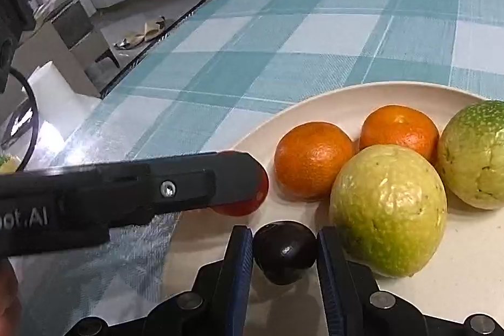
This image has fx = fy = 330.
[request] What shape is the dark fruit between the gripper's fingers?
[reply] Roughly round
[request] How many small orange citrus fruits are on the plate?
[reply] Two
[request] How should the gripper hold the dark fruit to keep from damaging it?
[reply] Gently, without squeezing hard
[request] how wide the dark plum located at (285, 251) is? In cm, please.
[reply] 2.3
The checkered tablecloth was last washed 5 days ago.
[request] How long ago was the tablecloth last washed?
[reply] 5 days ago
